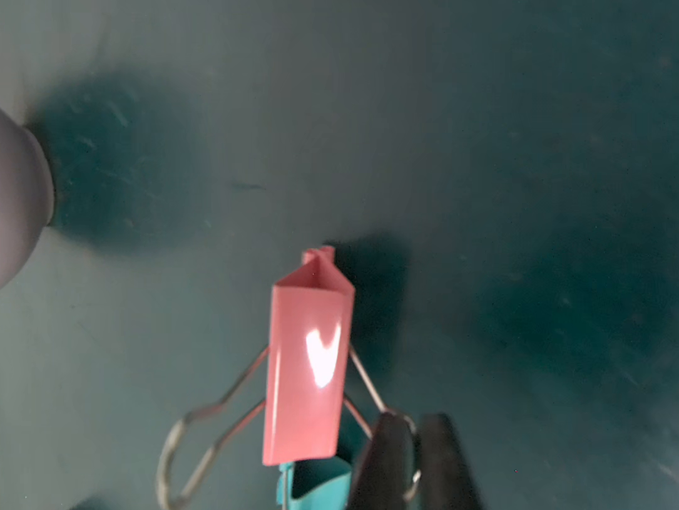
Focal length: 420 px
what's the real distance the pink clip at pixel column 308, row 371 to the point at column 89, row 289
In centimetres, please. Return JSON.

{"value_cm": 17.2}

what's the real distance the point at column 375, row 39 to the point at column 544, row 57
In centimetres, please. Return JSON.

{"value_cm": 4.4}

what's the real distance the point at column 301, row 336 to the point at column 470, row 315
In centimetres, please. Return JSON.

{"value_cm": 4.5}

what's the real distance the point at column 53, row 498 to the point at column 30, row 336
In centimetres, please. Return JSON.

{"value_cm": 12.5}

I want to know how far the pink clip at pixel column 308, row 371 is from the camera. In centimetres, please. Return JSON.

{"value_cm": 12.0}

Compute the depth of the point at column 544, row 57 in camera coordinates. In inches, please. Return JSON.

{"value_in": 3.2}

